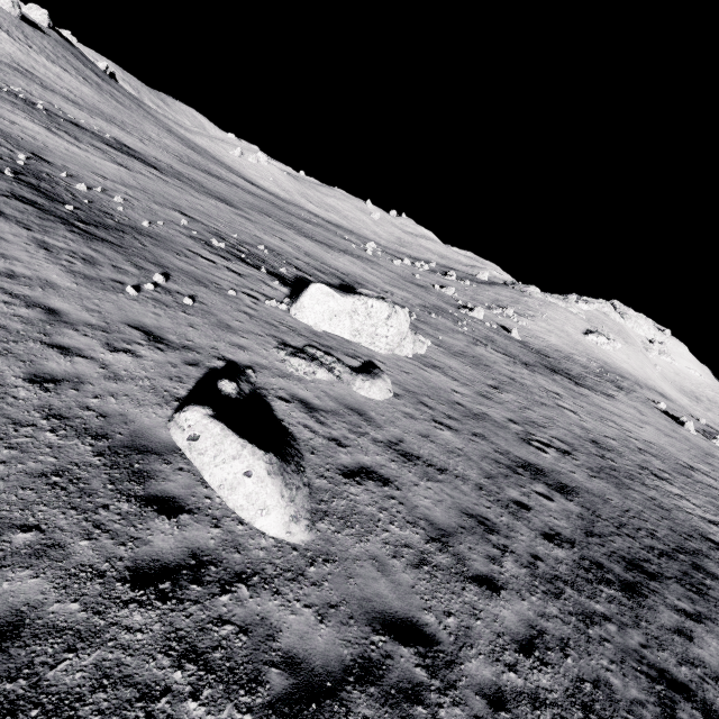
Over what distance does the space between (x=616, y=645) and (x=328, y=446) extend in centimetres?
680

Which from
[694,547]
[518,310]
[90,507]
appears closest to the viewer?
[90,507]

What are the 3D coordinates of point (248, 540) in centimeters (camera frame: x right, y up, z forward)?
(-161, -264, 523)

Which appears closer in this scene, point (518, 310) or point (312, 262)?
point (312, 262)

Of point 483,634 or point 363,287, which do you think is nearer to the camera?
point 483,634

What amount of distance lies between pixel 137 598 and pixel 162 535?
818 mm

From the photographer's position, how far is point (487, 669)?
5.20m

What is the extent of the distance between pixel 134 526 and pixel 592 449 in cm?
2103

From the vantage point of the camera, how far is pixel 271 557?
16.9ft

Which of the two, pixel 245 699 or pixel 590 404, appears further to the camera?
pixel 590 404

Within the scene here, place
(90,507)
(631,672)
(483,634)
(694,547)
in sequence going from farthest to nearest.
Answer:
(694,547) > (631,672) > (483,634) > (90,507)

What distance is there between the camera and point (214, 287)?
13.5 meters

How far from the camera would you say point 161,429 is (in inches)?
250

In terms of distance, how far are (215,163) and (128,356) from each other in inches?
2608

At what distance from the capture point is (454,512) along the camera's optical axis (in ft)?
27.2

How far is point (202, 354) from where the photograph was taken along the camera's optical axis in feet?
29.9

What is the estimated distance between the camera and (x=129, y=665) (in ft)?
11.4

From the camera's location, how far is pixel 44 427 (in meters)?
5.34

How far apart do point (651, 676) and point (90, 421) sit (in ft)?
35.8

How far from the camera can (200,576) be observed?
4492mm

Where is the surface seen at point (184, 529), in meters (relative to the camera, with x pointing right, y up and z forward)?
(-2.40, -2.34, 4.93)

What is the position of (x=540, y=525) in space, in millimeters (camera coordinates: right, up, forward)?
(4921, -4494, 9750)

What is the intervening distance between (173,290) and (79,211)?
614cm
